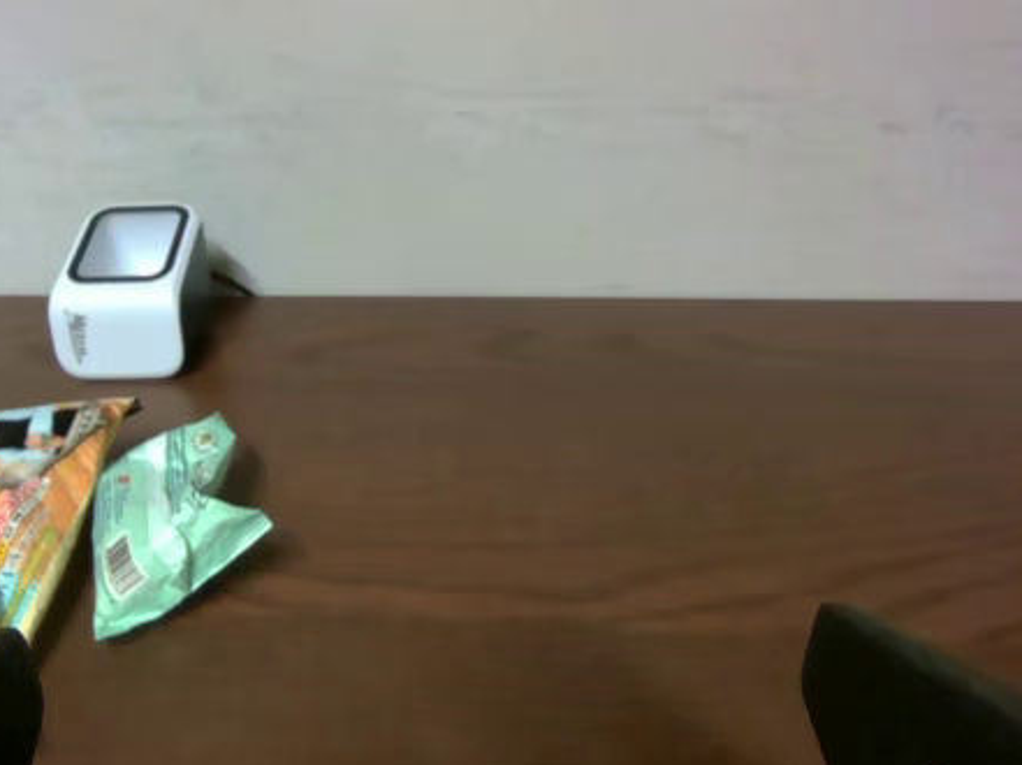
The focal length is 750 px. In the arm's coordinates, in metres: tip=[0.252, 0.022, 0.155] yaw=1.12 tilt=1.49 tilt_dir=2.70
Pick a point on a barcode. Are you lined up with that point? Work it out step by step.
Barcode: pixel (121, 569)
Going straight down, the gripper lands: below the image
Offset right in the image ≈ -0.125 m
Offset up in the image ≈ 0.173 m
Image right, in the arm's axes = (cos(yaw), sin(yaw)) = (cos(1.12), sin(1.12)) = (0.436, 0.900)
Image up, in the arm's axes = (-sin(yaw), cos(yaw)) = (-0.900, 0.436)
Move = offset right × image right + offset up × image up = -0.125 × (0.436, 0.900) + 0.173 × (-0.900, 0.436) = (-0.210, -0.037) m
New position = tip + move = (0.252, 0.022) + (-0.210, -0.037) = (0.042, -0.015) m
Distance to move = √((-0.210)² + (-0.037)²) = 0.213 m
Lined up (within 0.02 m)? 0.213 ≥ 0.02, so no
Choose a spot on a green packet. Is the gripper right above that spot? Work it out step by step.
Green packet: pixel (172, 534)
Going straight down, the gripper lands: below the image
Offset right in the image ≈ -0.103 m
Offset up in the image ≈ 0.180 m
Image right, in the arm's axes = (cos(yaw), sin(yaw)) = (cos(1.12), sin(1.12)) = (0.436, 0.900)
Image up, in the arm's axes = (-sin(yaw), cos(yaw)) = (-0.900, 0.436)
Move = offset right × image right + offset up × image up = -0.103 × (0.436, 0.900) + 0.180 × (-0.900, 0.436) = (-0.207, -0.014) m
New position = tip + move = (0.252, 0.022) + (-0.207, -0.014) = (0.045, 0.008) m
Distance to move = √((-0.207)² + (-0.014)²) = 0.207 m
Lined up (within 0.02 m)? 0.207 ≥ 0.02, so no
